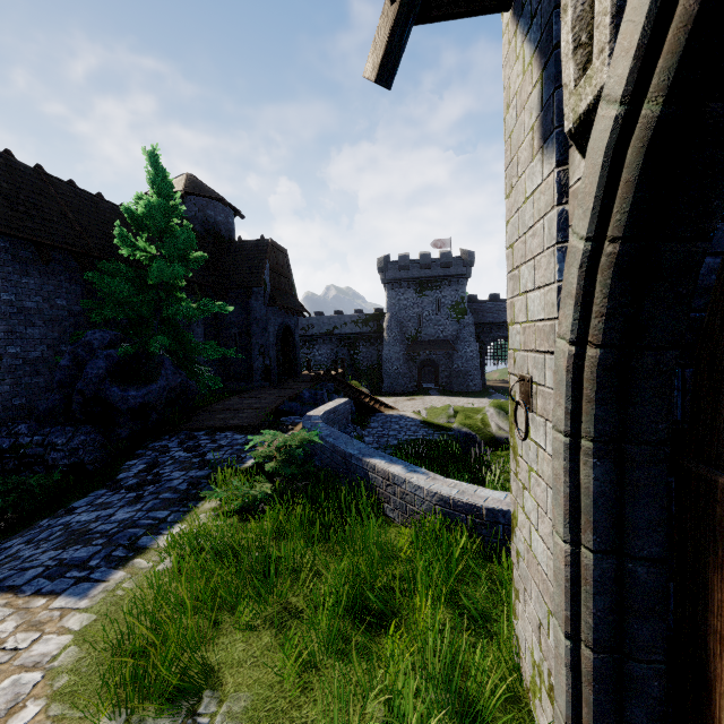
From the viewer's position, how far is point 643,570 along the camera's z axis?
1198 mm

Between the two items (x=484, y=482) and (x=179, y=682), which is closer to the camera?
(x=179, y=682)

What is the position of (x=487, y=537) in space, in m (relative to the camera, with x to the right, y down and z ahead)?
(1.46, 2.05, 4.22)

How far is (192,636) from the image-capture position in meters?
2.97

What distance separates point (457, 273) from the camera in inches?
1735

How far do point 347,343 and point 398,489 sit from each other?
4496 centimetres

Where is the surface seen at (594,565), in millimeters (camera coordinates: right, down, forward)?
(802, 701, 1249)

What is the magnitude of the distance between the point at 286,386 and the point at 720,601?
20678 millimetres

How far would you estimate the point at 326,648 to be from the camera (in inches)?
122

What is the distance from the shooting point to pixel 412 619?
3.36 meters

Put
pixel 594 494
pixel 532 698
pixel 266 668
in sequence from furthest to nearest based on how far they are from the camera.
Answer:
pixel 266 668, pixel 532 698, pixel 594 494

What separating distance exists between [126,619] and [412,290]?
4436 cm

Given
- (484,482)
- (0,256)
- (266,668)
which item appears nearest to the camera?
(266,668)

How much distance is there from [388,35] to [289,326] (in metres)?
23.0

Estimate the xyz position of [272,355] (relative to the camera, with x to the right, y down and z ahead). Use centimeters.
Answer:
(-545, -38, 2195)

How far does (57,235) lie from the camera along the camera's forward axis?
11.6m

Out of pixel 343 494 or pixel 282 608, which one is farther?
pixel 343 494

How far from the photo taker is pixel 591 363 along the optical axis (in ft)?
3.90

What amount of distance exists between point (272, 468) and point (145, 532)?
6.31 feet

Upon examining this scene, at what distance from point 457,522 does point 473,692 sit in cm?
193

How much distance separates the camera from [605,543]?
124 cm

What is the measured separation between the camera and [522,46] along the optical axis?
7.25 feet

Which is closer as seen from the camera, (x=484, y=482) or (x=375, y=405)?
(x=484, y=482)
